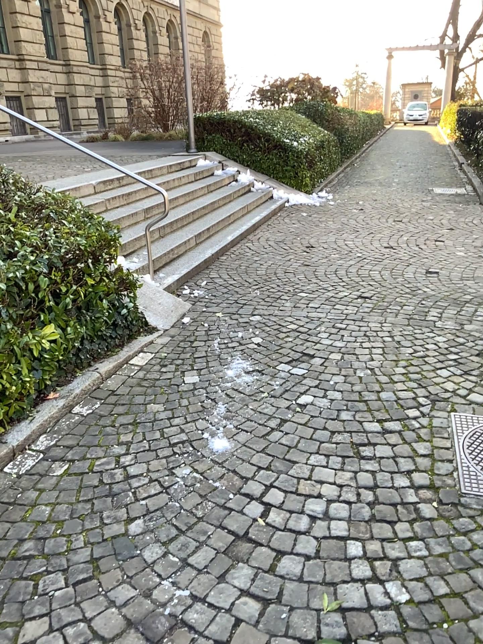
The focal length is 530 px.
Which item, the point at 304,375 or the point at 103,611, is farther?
the point at 304,375

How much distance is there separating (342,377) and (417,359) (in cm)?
59

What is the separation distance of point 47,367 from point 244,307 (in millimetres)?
2005

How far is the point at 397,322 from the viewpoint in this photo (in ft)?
14.0

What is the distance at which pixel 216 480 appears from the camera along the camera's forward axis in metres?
2.50

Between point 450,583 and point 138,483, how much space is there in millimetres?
1390

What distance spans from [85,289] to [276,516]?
2079 mm

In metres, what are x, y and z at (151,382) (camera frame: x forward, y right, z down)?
(3.49, -0.59, 0.44)

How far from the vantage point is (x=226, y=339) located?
411 cm

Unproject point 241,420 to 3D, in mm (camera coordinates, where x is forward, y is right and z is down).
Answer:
(3000, 6, 593)

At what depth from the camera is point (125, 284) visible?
407cm

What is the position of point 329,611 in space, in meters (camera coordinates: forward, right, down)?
(1.83, 0.31, 1.02)

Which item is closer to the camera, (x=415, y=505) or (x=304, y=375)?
(x=415, y=505)

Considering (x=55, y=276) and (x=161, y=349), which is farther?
(x=161, y=349)

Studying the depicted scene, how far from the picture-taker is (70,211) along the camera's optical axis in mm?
3994

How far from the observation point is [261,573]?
198cm

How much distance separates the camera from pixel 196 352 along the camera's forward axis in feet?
12.8

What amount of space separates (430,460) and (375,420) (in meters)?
0.42

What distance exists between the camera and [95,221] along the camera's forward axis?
401cm

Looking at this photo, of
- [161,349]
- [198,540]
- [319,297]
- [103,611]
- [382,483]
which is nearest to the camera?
[103,611]

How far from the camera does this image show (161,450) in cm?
278

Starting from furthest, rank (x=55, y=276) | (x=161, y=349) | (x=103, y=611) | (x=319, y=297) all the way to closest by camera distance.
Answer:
(x=319, y=297) → (x=161, y=349) → (x=55, y=276) → (x=103, y=611)

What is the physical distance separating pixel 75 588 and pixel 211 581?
50 cm
